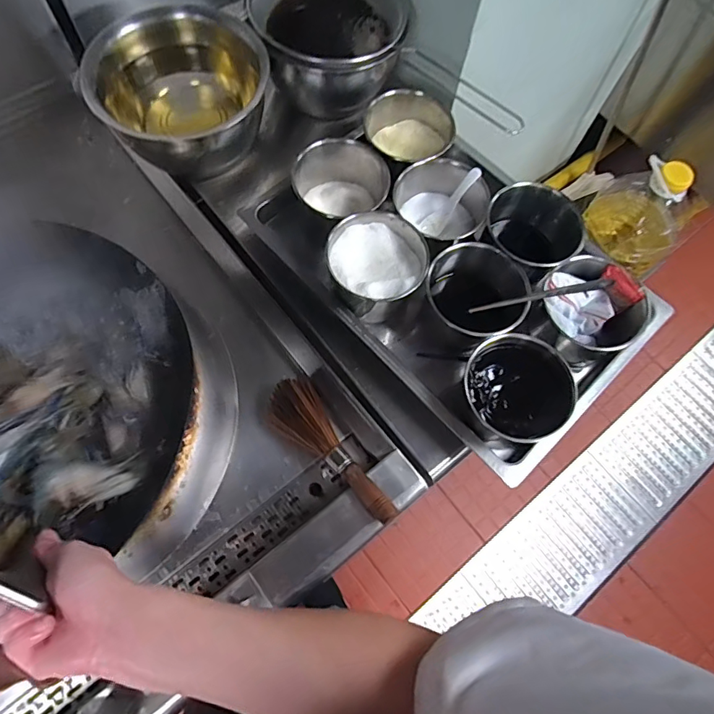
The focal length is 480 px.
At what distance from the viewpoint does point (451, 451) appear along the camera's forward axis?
0.73m

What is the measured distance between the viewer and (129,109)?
0.78m

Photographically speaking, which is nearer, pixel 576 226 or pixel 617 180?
pixel 576 226

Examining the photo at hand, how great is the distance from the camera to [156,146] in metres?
0.76

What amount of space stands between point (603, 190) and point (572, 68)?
404mm

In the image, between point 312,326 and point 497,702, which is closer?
point 497,702

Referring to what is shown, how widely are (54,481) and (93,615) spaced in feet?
0.70

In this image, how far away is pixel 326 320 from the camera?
0.77m

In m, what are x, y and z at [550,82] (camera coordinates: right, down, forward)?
(0.499, -0.708, 1.251)

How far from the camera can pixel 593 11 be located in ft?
3.58

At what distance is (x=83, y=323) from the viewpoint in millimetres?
663

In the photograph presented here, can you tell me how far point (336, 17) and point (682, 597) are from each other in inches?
87.70

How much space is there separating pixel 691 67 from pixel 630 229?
0.47 meters

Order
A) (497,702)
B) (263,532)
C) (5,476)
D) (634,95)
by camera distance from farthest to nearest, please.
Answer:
(634,95) > (263,532) > (5,476) > (497,702)

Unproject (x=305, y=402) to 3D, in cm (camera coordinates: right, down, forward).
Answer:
(-7.9, 7.0, 74.6)

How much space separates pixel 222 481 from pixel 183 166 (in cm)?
51.8

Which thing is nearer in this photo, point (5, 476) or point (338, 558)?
point (5, 476)

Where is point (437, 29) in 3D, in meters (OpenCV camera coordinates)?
(0.133, -0.538, 0.797)

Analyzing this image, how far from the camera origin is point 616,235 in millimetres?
1564

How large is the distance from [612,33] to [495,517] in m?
1.29

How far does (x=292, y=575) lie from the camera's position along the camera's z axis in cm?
66.6

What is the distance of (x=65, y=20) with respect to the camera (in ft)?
2.66

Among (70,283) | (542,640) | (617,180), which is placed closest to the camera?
(542,640)
